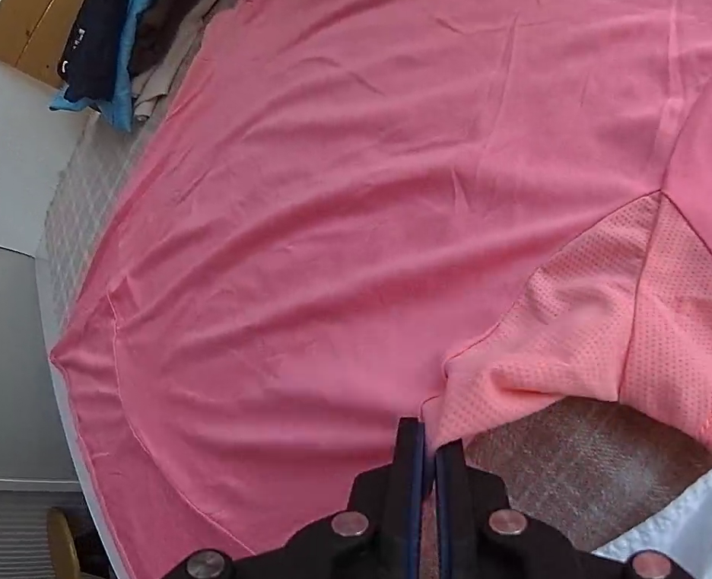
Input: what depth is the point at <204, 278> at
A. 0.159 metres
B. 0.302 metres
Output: B
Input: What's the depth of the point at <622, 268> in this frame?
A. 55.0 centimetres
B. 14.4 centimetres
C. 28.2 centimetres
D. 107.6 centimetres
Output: B
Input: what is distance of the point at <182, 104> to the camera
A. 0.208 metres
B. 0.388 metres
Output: B
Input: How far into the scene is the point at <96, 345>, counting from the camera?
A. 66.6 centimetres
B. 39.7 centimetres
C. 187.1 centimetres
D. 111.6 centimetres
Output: B
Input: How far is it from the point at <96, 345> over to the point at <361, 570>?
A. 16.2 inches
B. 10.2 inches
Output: A
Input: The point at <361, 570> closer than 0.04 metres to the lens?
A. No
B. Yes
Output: A
